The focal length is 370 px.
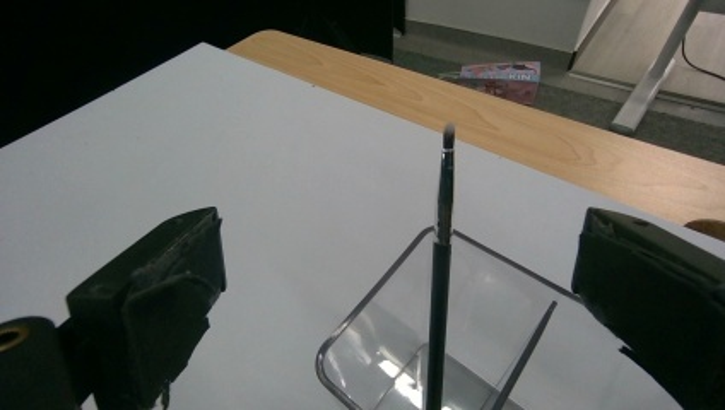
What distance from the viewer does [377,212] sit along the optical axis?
26.3 centimetres

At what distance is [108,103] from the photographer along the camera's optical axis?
0.392 m

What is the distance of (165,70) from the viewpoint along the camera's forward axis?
16.74 inches

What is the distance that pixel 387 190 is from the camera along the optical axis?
0.905 ft

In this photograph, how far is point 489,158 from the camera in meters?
0.286

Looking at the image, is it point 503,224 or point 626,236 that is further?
point 503,224

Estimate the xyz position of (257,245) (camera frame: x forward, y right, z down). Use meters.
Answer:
(0.254, -0.071, 0.028)

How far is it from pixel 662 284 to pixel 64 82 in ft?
2.977

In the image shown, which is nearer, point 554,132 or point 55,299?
point 55,299

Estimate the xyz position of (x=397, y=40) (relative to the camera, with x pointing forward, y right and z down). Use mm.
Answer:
(1705, 164, -757)

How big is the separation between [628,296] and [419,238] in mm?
59

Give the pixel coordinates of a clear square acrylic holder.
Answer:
(359,328)

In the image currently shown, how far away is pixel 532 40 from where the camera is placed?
147.0 cm

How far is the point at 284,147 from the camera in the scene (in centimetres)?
31.8

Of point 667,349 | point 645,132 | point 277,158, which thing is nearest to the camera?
point 667,349

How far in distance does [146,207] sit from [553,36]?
5.208 feet

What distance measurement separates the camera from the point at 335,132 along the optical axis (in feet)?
1.068

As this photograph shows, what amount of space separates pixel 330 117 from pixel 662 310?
0.302 m

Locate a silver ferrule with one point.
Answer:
[445, 209]
